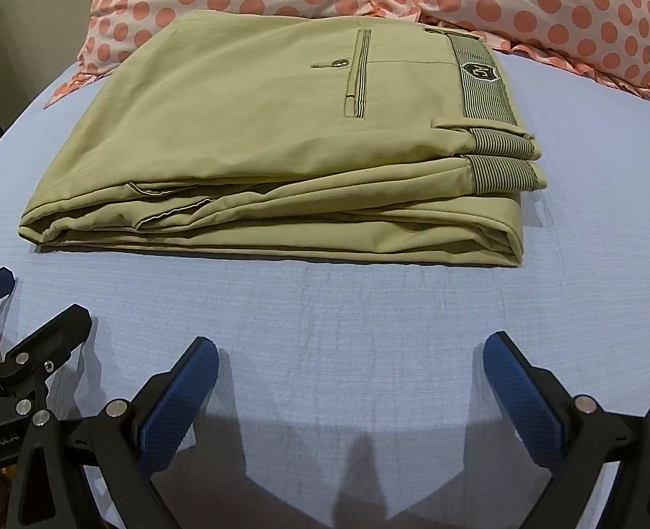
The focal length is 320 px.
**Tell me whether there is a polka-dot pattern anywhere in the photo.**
Yes, there is a polka-dot pattern on the fabric at the back.

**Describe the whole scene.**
A folded olive-green garment with a zipper and striped trim rests on a light blue sheet. Behind it is pale pink fabric with coral polka dots and a ruffled edge. Black gripper parts with blue pads reach in from the bottom corners and cast shadows on the sheet.

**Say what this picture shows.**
A folded olive-green garment lies on a pale blue sheet, with black gripper fingers with blue pads in the foreground.

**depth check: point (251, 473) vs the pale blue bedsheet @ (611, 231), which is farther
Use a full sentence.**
Of point (251, 473) and the pale blue bedsheet @ (611, 231), the one with the larger depth is the pale blue bedsheet @ (611, 231).

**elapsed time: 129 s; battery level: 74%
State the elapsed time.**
The elapsed time is 129 s.

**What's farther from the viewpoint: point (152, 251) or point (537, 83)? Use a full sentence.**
Out of point (152, 251) and point (537, 83), the one further from the camera is point (537, 83).

